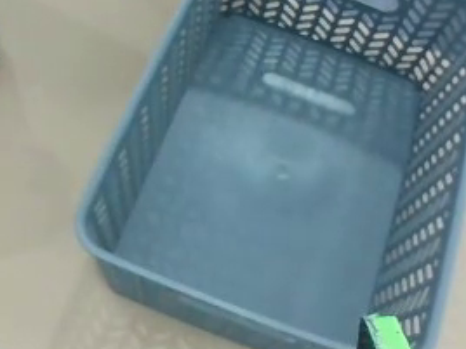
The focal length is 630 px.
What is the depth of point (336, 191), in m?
0.512
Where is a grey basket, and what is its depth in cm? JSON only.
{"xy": [275, 197], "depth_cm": 50.4}
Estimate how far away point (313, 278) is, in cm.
48.1
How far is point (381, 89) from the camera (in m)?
0.555
